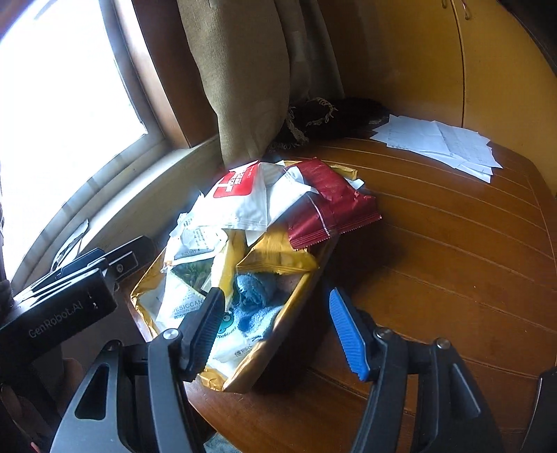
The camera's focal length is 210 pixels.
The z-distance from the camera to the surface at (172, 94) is thirty centimetres.
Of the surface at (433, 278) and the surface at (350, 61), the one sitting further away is the surface at (350, 61).
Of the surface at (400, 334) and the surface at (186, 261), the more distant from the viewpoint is the surface at (186, 261).
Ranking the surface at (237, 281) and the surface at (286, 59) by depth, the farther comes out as the surface at (286, 59).
